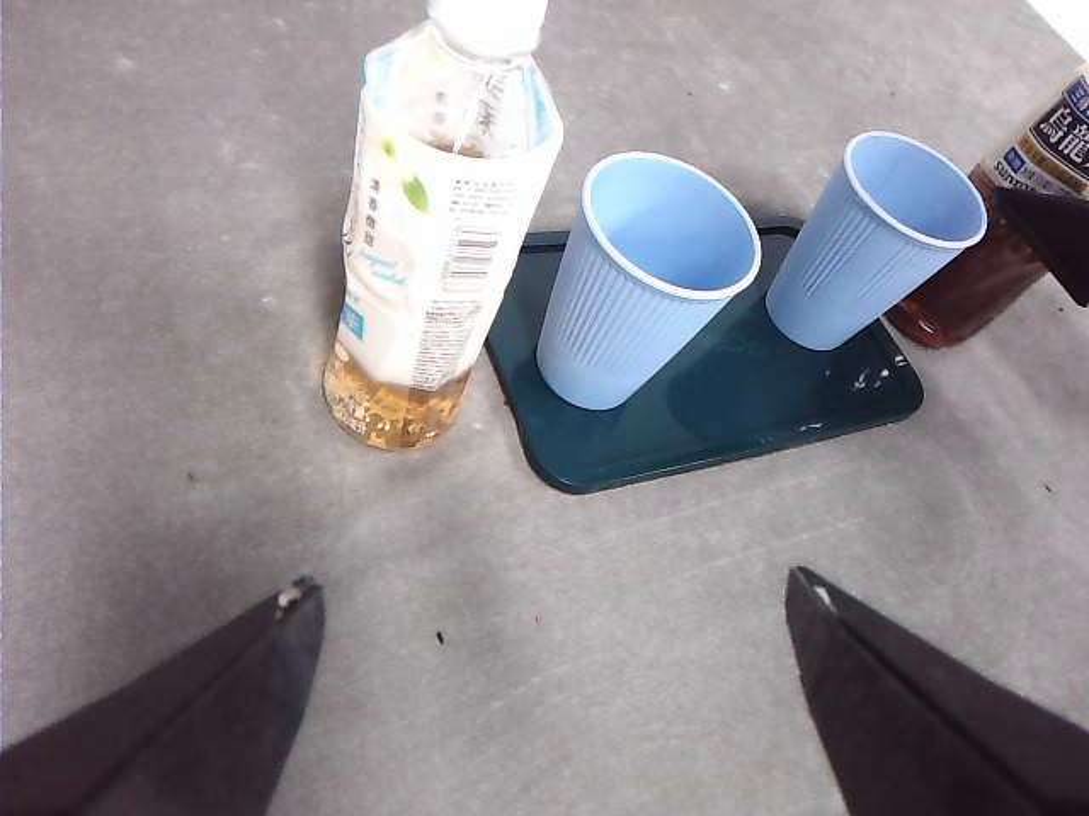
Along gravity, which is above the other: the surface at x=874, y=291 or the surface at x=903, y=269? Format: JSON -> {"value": "surface at x=903, y=269"}
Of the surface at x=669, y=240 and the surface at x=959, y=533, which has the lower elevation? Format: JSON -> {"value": "surface at x=959, y=533"}
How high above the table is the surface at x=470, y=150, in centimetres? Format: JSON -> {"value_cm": 16.5}
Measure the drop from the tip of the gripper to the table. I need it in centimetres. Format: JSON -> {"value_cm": 20.3}
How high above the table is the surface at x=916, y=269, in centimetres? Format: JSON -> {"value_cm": 8.8}
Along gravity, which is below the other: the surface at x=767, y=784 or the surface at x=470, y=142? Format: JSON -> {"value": "surface at x=767, y=784"}
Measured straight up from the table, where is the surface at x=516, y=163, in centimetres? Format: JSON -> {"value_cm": 17.0}
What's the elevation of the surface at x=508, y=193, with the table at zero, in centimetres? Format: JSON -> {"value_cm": 15.9}
